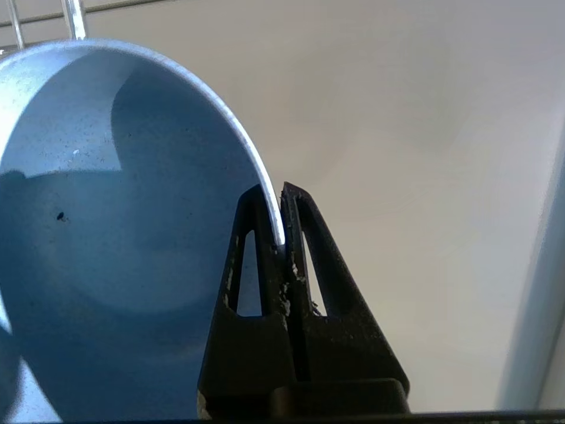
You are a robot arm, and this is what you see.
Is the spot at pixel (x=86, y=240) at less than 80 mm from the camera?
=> no
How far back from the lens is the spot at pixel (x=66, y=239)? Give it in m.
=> Around 0.163 m.
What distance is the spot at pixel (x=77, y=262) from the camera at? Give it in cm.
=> Maybe 16.5 cm.
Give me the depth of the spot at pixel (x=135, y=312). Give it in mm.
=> 170 mm or so.
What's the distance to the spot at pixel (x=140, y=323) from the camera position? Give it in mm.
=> I'd estimate 169 mm.
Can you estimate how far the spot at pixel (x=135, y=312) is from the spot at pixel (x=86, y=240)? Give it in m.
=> That's roughly 0.040 m.
